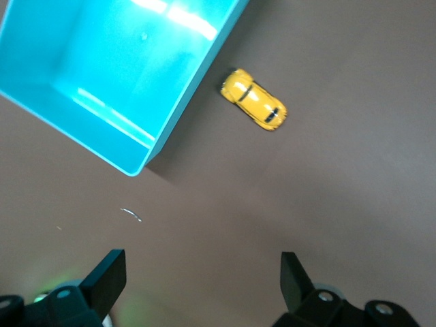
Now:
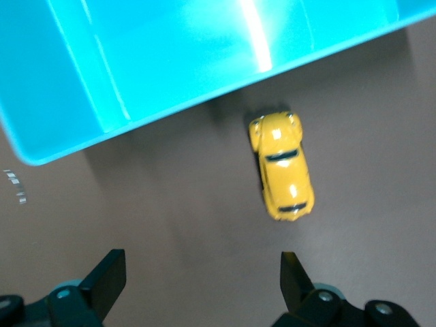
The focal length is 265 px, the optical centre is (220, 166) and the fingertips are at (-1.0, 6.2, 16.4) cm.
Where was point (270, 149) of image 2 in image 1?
[237, 95]
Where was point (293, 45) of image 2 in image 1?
[210, 36]
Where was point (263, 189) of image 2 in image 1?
[252, 118]
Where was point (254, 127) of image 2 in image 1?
[222, 90]
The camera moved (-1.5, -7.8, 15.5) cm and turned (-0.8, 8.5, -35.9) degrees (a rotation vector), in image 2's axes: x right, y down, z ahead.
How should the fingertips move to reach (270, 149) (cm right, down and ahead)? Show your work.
In image 1: (237, 95)
Lens distortion: small
Corrected for the turn = (237, 95) rotated by (0.8, -8.5, 35.9) degrees = (239, 103)
Parallax in y = 103 - 149 = -46 px
Pixels from centre = 103 - 166 = -63 px
Depth = (focal length * move down - pixels from centre * move ahead) / parallax = (265 * (-7.8) - (-63) * 15.5) / (-46) = (-2067 - (-976.5)) / (-46) = -1090.5 / (-46) = 23.7 cm
Right of the camera = (x - centre x) * depth / focal length = (270 - 220) * 23.7 / 265 = 4.5 cm
Down from the camera = (y - centre y) * depth / focal length = (149 - 166) * 23.7 / 265 = -1.5 cm
From the fingertips = (right, down, depth) - fingertips = (4.5, -1.5, 23.7) - (-1.0, 6.2, 16.4) = (5.5, -7.7, 7.3) cm
If I closed now, would that point be between the fingertips? no
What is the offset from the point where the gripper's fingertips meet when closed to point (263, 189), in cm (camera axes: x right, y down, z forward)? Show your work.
In image 1: (252, 118)
Lens distortion: small
Corrected for the turn = (252, 118) rotated by (0.8, -8.5, 35.9) degrees = (238, 131)
Parallax in y = 131 - 189 = -58 px
Pixels from centre = 131 - 166 = -35 px
Depth = (focal length * move down - pixels from centre * move ahead) / parallax = (265 * (-7.8) - (-35) * 15.5) / (-58) = (-2067 - (-542.5)) / (-58) = -1524.5 / (-58) = 26.3 cm
Right of the camera = (x - centre x) * depth / focal length = (263 - 220) * 26.3 / 265 = 4.3 cm
Down from the camera = (y - centre y) * depth / focal length = (189 - 166) * 26.3 / 265 = 2.3 cm
From the fingertips = (right, down, depth) - fingertips = (4.3, 2.3, 26.3) - (-1.0, 6.2, 16.4) = (5.3, -3.9, 9.9) cm
If I closed now, would that point be between the fingertips? no
